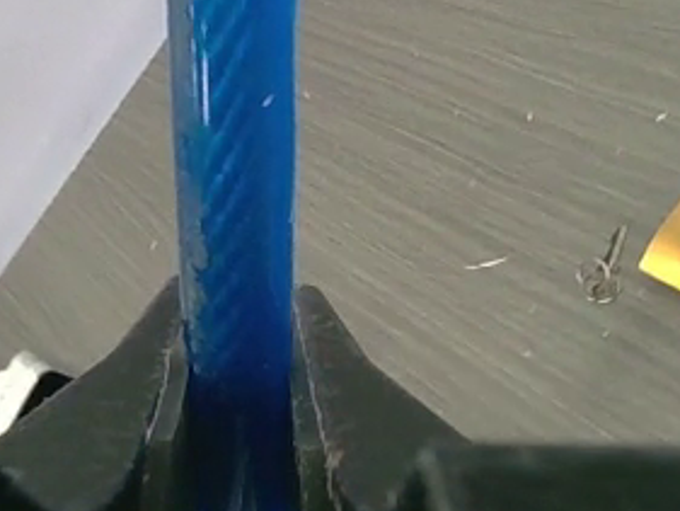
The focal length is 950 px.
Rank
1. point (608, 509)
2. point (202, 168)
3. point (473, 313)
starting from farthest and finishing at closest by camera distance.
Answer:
1. point (473, 313)
2. point (202, 168)
3. point (608, 509)

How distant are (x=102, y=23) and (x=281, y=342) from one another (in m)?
0.82

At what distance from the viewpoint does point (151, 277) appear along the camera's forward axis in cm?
71.6

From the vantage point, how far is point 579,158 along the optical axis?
54.2 centimetres

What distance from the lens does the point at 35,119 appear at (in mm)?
865

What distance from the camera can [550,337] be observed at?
20.02 inches

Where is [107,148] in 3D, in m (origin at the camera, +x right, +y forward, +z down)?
(-0.205, 0.822, -0.094)

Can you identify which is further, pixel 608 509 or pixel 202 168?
pixel 202 168

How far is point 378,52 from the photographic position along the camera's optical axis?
0.67 metres

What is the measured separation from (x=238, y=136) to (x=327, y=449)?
0.03 m

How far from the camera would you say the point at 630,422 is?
468 mm

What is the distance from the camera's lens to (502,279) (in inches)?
21.25

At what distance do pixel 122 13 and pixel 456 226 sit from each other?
1.506 feet

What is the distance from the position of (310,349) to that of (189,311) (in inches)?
0.63

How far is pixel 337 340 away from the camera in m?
0.12

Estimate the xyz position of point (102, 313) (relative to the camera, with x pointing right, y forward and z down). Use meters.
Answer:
(-0.185, 0.731, 0.045)

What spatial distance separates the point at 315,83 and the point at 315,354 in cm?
60.4

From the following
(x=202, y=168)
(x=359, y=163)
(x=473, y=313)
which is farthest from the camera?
(x=359, y=163)

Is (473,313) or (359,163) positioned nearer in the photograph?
(473,313)

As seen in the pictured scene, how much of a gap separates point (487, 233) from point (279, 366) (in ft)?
1.51

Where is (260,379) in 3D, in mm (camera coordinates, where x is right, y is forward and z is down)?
(-9, 106, 13)

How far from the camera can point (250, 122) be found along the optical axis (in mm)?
91
